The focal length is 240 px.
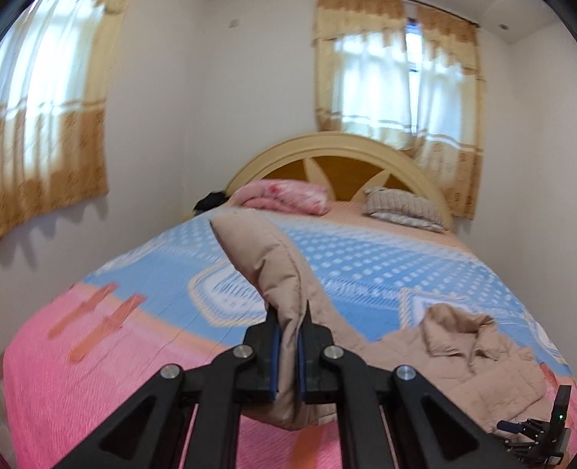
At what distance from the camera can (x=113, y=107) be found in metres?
1.05

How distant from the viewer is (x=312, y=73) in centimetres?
158.4

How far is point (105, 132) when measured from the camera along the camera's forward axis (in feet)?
3.47

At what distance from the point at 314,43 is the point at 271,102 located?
2.172ft

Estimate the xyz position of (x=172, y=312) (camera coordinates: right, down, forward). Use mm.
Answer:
(-256, 171, 458)

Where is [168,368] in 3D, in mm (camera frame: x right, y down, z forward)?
(-38, 42, 59)

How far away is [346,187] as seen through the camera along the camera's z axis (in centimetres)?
174.9

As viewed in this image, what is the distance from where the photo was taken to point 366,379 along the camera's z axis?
5.8 centimetres

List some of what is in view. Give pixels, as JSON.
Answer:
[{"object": "bed", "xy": [83, 387]}]

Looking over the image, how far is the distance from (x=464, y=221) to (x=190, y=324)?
211.5 centimetres

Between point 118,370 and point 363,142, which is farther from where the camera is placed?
point 363,142

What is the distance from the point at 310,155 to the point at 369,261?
3.847ft

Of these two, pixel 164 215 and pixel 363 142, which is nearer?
pixel 363 142

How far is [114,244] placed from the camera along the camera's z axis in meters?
1.33

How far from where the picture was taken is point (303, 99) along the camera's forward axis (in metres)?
1.67

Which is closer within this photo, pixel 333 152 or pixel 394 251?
pixel 394 251

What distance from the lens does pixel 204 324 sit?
0.44 metres

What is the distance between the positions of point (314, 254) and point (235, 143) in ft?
4.76
